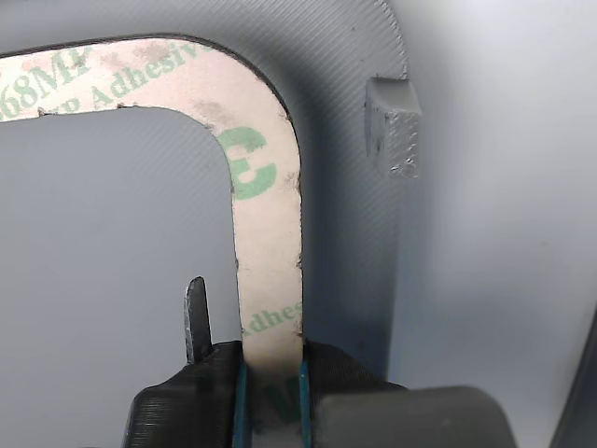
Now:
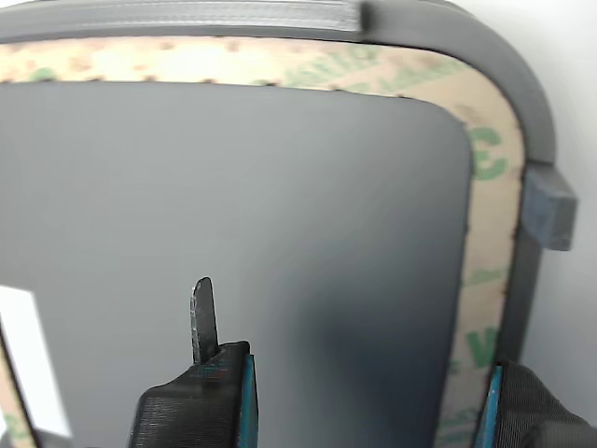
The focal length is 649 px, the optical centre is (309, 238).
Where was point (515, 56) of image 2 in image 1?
out of view
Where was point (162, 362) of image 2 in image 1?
[18, 348]
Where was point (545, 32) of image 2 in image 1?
out of view
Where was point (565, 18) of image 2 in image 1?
out of view
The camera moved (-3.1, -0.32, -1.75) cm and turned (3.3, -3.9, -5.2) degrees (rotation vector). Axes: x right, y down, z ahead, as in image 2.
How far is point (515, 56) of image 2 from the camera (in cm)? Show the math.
Match in image 1: out of view, so can't triangulate
Depth by eye ~ 12.5 cm
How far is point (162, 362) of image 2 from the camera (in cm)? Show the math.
Match in image 1: (18, 348)
Lens distortion: too large to triangulate
Depth by eye ~ 18.3 cm
